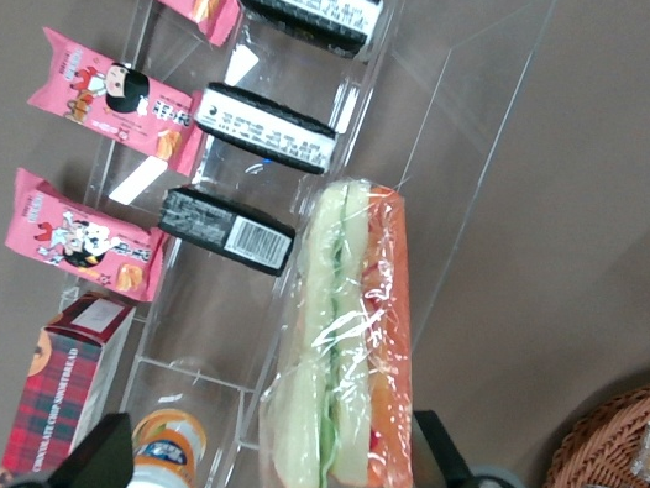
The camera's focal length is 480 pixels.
<question>is the camera less than 300mm away from pixel x=204, y=286</question>
<answer>No</answer>
<question>Is it pixel x=220, y=201 or pixel x=482, y=210 that's farther from the camera?</question>
<answer>Depth comparison of pixel x=220, y=201 and pixel x=482, y=210: the farther is pixel x=482, y=210.</answer>
<question>What's the camera depth reading for pixel x=231, y=347? Give it in millimeters.</question>
<answer>Pixel x=231, y=347 appears at a camera distance of 415mm.</answer>
<question>Straight-line distance, pixel x=204, y=286 to pixel x=66, y=328? Give it in millimeters.</question>
<answer>In the real scene, pixel x=204, y=286 and pixel x=66, y=328 are separated by 124mm, point to point.</answer>
<question>What's the straight distance from pixel x=220, y=201 over to pixel x=482, y=210? Give it in millimeters.</question>
<answer>The estimated distance from pixel x=482, y=210 to pixel x=220, y=201 is 247mm.</answer>
